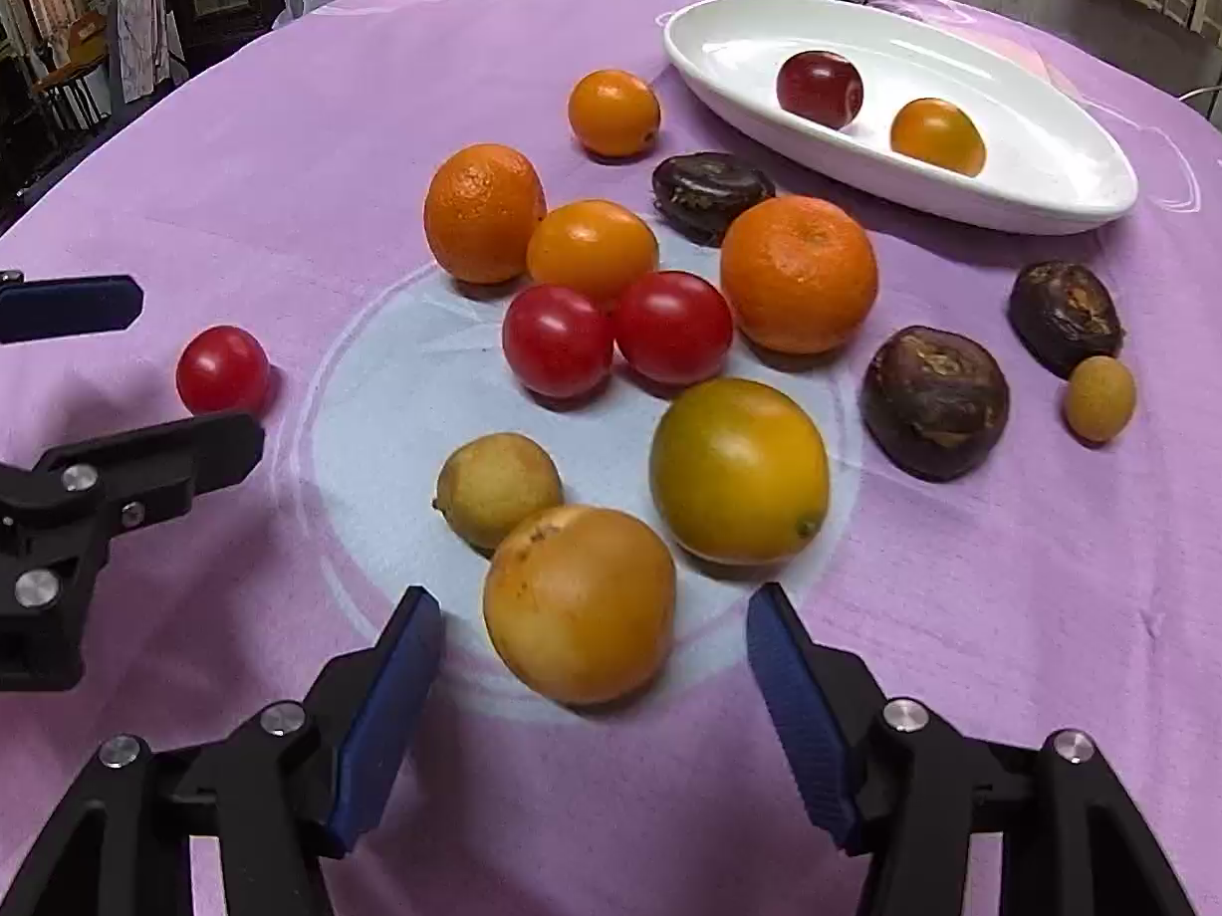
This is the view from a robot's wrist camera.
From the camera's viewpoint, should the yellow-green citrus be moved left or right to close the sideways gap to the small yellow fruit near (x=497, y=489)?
left
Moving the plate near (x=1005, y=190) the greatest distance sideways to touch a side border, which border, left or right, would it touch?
left
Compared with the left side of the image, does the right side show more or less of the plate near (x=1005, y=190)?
more
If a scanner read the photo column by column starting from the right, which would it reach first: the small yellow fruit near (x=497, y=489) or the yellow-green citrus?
the yellow-green citrus
